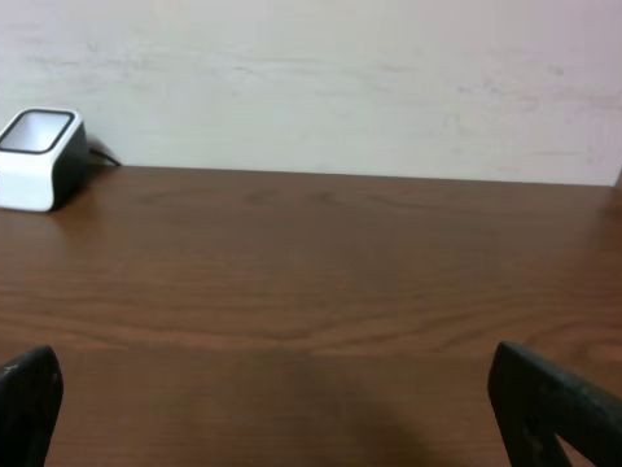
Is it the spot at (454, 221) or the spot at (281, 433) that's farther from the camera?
The spot at (454, 221).
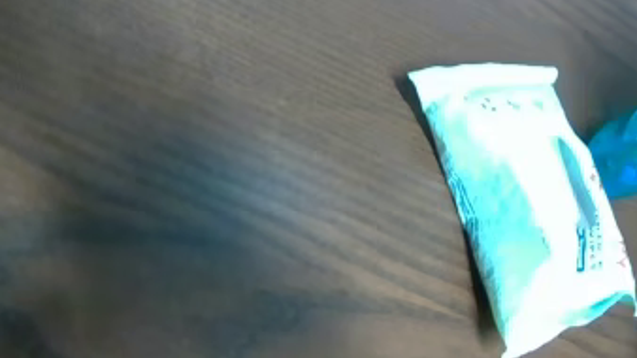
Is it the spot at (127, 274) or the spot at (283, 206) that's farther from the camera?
The spot at (283, 206).
